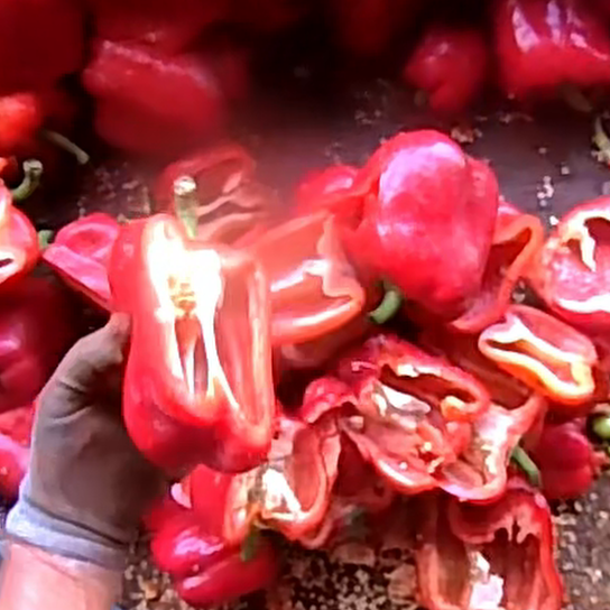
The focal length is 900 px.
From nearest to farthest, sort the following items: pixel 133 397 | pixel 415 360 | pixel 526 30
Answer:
1. pixel 133 397
2. pixel 415 360
3. pixel 526 30

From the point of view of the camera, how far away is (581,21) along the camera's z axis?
658 mm

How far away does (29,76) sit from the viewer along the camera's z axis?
640 mm

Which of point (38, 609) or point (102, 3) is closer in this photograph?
point (38, 609)

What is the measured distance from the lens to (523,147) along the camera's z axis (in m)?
0.722

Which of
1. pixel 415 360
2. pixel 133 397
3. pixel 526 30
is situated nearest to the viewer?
pixel 133 397

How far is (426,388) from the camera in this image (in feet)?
2.048

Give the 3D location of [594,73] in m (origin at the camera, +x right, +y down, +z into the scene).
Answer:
(0.207, -0.166, 0.651)

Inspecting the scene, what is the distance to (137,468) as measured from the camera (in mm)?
452

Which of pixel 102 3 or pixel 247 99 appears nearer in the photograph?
pixel 102 3

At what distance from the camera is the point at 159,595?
2.231 ft

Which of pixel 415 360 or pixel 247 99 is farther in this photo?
pixel 247 99

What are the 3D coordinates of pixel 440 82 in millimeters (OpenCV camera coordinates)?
(100, -166, 674)

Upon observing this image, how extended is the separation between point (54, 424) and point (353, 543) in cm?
31.0

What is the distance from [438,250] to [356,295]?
59mm

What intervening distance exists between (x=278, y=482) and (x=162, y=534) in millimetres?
119

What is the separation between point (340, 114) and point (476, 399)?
0.258 meters

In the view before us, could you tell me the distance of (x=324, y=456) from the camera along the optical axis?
1.956 feet

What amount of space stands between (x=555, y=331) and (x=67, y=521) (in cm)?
36.0

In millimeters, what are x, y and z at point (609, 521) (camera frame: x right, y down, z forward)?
(228, 163, 682)

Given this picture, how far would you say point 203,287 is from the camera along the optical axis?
1.438 feet

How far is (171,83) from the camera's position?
0.636m

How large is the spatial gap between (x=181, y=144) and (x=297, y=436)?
0.232m
